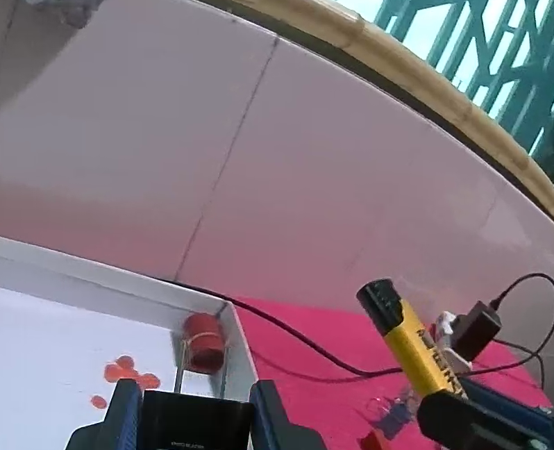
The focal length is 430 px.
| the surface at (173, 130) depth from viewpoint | 0.328 metres |
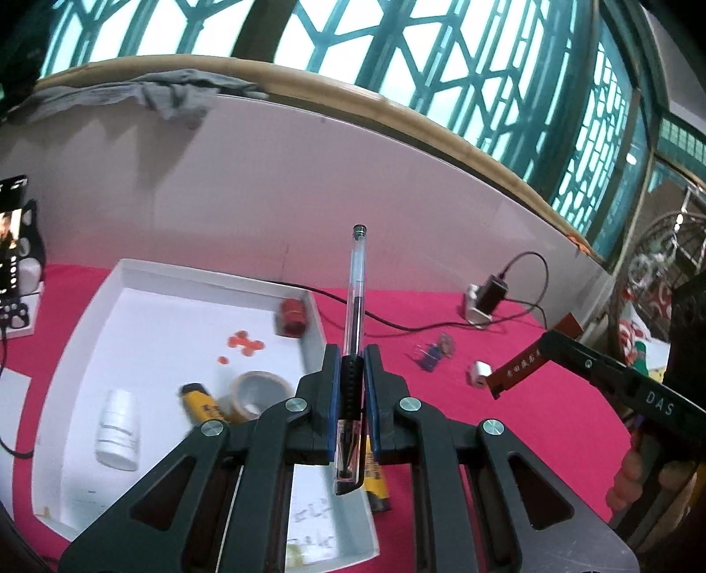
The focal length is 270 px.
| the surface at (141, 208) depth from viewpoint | 0.256 metres |
